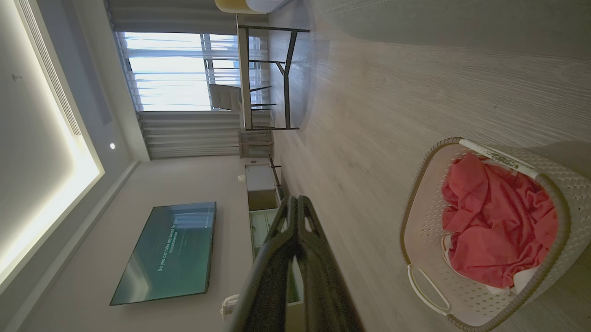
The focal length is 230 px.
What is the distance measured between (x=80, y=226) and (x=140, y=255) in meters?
1.104

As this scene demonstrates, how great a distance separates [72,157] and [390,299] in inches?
148.94

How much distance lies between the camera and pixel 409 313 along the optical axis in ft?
2.377

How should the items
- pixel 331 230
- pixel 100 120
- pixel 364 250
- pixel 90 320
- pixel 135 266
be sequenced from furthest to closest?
1. pixel 100 120
2. pixel 135 266
3. pixel 90 320
4. pixel 331 230
5. pixel 364 250

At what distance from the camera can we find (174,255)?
2396mm

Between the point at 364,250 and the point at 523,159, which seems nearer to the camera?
the point at 523,159

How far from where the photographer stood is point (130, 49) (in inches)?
136.81

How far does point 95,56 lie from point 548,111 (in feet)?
15.250

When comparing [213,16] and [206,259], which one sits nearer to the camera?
[206,259]

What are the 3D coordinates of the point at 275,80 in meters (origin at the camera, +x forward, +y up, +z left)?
(3.178, 1.171, 0.267)

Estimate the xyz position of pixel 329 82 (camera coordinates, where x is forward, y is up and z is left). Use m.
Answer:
(1.257, 0.453, -0.192)

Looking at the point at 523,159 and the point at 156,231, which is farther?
the point at 156,231

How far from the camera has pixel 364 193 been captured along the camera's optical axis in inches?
37.80

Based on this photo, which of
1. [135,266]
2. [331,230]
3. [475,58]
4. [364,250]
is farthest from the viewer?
[135,266]

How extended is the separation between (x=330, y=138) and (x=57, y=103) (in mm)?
3321

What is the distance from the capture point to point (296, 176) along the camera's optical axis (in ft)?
7.483

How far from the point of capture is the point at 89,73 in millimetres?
3114

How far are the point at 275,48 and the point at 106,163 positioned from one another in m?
3.017

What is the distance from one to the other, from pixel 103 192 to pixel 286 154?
2.775 metres

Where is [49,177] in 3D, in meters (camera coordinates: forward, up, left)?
(2.470, -0.140, 2.758)

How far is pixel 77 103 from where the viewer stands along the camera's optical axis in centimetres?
286.8

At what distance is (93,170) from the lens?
10.227ft

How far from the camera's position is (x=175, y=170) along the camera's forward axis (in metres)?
3.944
